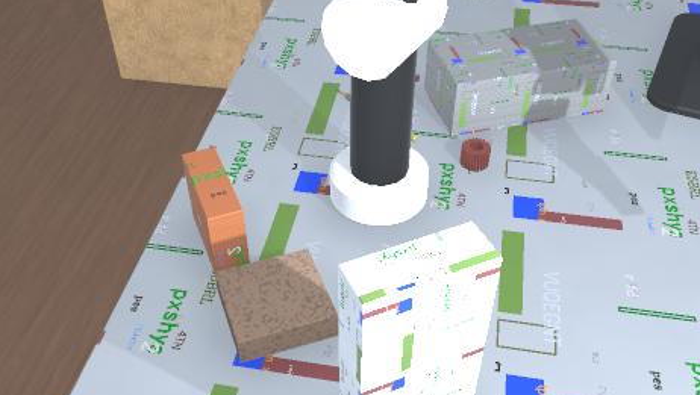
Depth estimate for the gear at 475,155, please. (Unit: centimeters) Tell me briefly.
75.8 cm from the camera.
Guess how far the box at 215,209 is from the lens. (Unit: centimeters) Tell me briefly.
The box at 215,209 sits about 61.6 cm away.
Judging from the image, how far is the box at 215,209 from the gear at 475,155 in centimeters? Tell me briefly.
Roughly 27.5 cm.
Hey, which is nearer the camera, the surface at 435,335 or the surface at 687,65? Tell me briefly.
Should be the surface at 435,335.
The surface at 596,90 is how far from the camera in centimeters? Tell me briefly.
I'd say 82.1 cm.
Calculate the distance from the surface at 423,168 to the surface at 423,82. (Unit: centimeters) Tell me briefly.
20.0 cm
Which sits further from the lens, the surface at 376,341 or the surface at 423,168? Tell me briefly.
I think the surface at 423,168.
